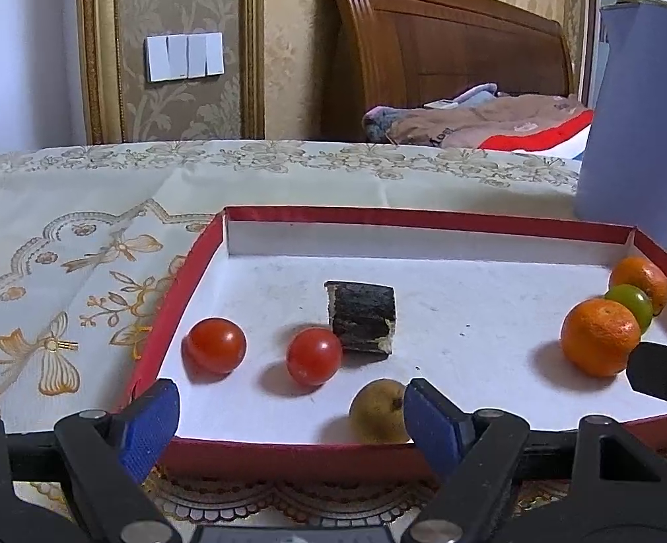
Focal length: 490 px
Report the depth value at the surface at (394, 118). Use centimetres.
Approximately 116.9 cm.
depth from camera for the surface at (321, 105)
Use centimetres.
Approximately 126.9 cm.
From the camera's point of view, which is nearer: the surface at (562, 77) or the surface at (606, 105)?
The surface at (606, 105).
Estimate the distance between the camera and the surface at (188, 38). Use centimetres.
Approximately 88.1 cm.
